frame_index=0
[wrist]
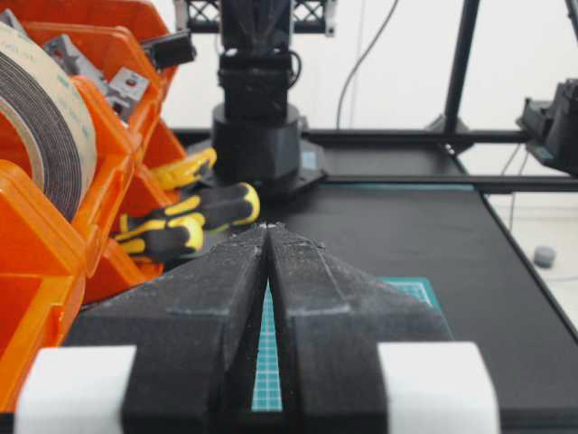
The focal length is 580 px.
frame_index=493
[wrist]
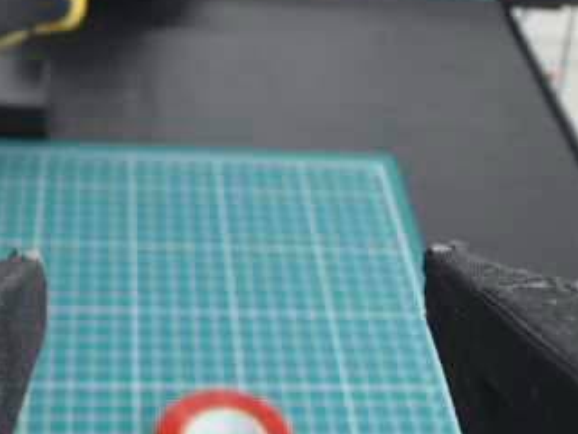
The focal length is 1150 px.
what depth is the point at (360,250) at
About 63 centimetres
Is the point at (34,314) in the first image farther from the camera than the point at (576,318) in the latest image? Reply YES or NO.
YES
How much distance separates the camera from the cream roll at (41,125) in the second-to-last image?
About 23 centimetres
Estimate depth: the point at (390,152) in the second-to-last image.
About 94 centimetres
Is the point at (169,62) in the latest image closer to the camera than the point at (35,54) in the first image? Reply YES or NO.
NO
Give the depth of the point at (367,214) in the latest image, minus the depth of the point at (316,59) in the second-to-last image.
-125 centimetres
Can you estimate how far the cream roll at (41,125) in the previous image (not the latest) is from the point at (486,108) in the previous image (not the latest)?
About 194 centimetres
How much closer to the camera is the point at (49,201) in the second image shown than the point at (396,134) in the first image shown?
34 centimetres
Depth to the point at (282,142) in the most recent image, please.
About 71 centimetres
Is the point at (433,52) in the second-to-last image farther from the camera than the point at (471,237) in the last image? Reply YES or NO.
YES
